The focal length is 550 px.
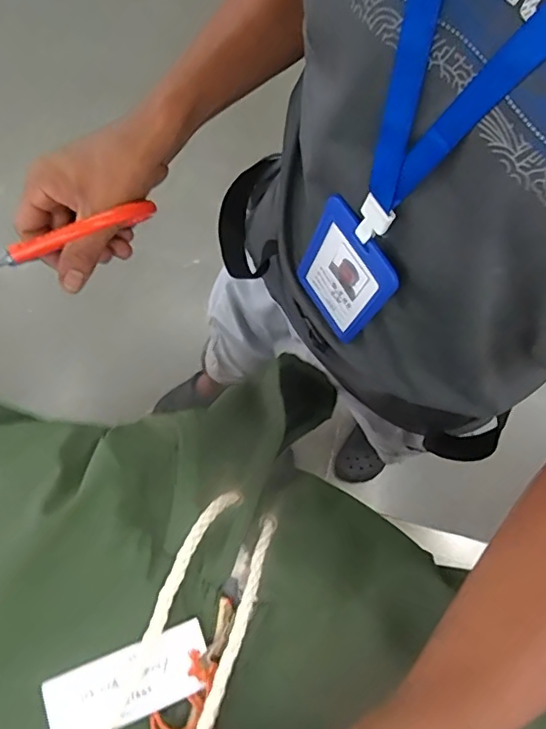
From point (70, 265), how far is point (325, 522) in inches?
9.66

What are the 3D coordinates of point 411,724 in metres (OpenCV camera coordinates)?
(0.054, 0.140, 0.216)

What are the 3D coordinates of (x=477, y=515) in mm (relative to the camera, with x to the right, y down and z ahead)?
(468, 345, 1266)

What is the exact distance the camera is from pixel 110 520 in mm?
309

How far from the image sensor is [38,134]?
1847 millimetres

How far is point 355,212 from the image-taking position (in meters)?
0.314

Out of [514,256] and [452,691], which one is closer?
[452,691]

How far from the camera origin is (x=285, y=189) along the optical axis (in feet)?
1.372

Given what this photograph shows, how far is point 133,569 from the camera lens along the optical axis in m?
0.303

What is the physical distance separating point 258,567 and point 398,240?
19.9 cm

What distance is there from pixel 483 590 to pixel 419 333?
0.155 metres

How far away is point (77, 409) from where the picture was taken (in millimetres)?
1316

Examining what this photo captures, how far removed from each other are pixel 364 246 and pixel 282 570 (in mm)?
199

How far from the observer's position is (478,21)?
0.624 feet

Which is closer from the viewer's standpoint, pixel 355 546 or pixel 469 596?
pixel 469 596

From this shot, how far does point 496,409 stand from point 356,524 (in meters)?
0.141

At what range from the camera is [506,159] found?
20.5 centimetres

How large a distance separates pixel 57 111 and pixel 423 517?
5.599 feet

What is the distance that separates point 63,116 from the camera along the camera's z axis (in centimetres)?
183.6

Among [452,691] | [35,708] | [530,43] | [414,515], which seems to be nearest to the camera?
[530,43]

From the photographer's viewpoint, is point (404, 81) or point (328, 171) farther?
point (328, 171)

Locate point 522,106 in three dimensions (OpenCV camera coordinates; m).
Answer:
(0.087, -0.090, 0.189)

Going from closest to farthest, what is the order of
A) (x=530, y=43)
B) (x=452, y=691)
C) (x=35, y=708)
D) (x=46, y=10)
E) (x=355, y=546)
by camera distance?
(x=530, y=43) < (x=452, y=691) < (x=35, y=708) < (x=355, y=546) < (x=46, y=10)
